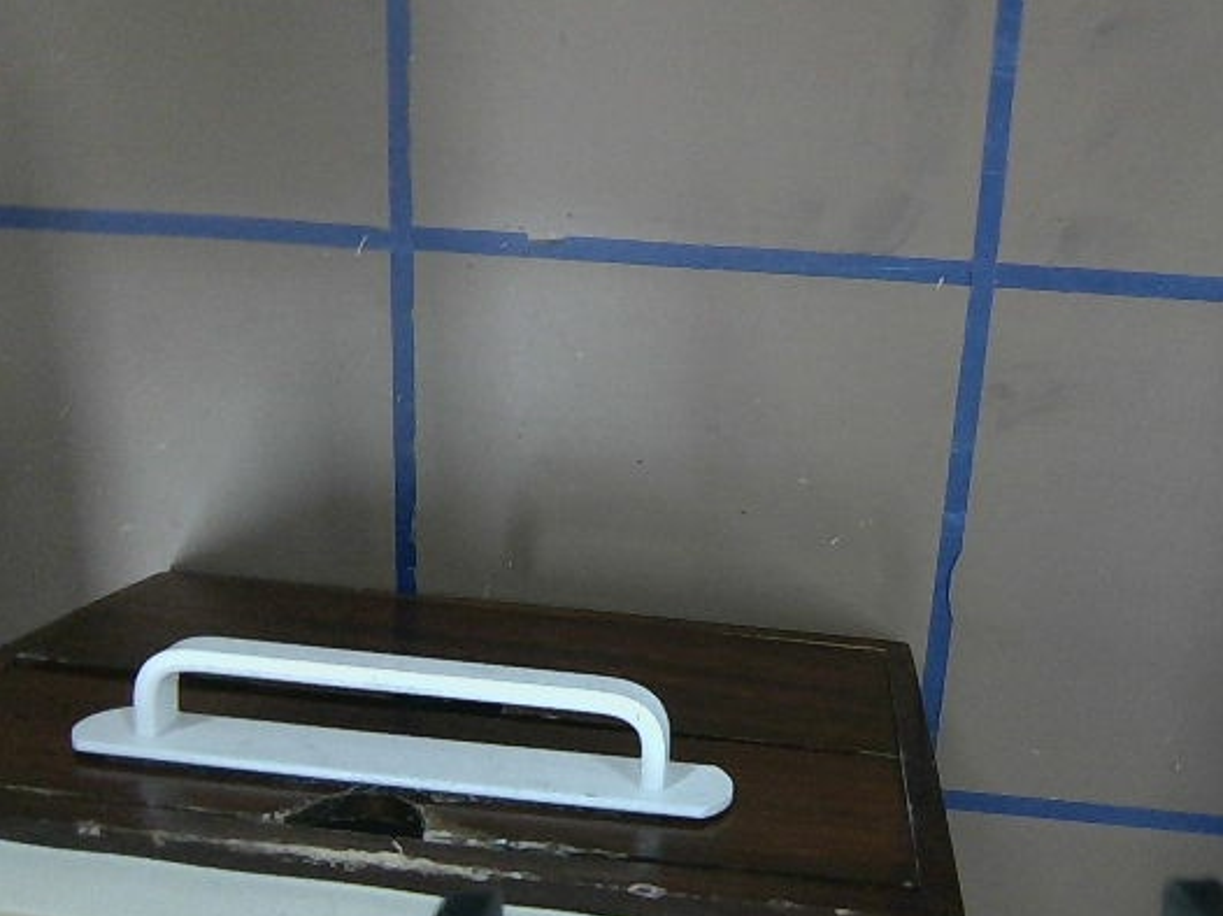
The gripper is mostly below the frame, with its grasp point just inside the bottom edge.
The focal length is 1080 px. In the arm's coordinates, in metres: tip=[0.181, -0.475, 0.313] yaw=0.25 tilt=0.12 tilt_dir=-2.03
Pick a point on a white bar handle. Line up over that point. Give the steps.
White bar handle: pixel (242, 659)
Going straight down, the gripper lands at: (834, 508)
Error right in the picture ≈ -0.178 m
Error up in the picture ≈ -0.013 m
Picture right, in the arm's axes = (cos(yaw), sin(yaw)) = (cos(0.25), sin(0.25)) = (0.969, 0.247)
Picture up, in the arm's axes = (-sin(yaw), cos(yaw)) = (-0.247, 0.969)
Move = error right × picture right + error up × picture up = -0.178 × (0.969, 0.247) + (-0.013) × (-0.247, 0.969) = (-0.169, -0.057) m
Target = tip + move = (0.181, -0.475) + (-0.169, -0.057) = (0.012, -0.532) m
Length of the move = √((-0.169)² + (-0.057)²) = 0.178 m
Lined up before the move (within 0.02 m)? 0.178 ≥ 0.02, so no
